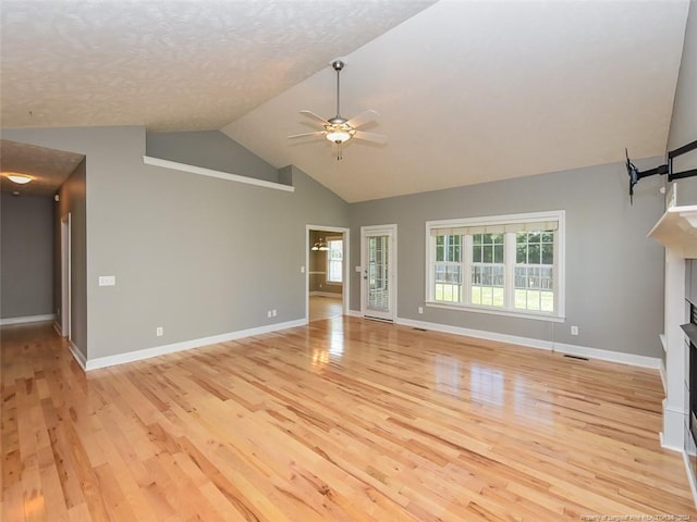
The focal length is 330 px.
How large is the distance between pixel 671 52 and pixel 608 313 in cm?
310

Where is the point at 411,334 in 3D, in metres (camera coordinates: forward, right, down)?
(5.92, 1.13, 1.33)

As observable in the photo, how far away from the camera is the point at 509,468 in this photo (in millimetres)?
2201

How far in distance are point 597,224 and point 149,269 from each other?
630 centimetres

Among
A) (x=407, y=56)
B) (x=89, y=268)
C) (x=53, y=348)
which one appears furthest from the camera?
(x=53, y=348)

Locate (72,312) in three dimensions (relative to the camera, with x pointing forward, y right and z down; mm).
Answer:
(4922, -4157, 779)

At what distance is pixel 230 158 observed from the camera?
626cm

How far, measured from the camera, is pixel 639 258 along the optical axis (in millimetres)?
4234

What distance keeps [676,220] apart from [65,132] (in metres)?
5.63

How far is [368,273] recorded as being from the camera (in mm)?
7527

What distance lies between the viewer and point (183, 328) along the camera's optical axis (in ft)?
16.3

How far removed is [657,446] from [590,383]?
1.29m

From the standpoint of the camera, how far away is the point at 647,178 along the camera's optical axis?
414 cm

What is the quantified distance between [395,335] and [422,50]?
4308mm

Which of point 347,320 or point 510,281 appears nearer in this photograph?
point 510,281

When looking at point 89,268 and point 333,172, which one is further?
point 333,172

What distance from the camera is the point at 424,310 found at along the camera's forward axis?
254 inches

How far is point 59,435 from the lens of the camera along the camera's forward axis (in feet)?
8.51

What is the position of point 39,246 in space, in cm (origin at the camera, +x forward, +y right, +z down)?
(695, -656, -31)

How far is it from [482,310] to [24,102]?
6.36 m

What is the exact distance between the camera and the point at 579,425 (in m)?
2.75

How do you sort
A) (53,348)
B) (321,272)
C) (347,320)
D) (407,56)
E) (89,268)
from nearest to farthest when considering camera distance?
(407,56), (89,268), (53,348), (347,320), (321,272)

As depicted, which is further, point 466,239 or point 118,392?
point 466,239
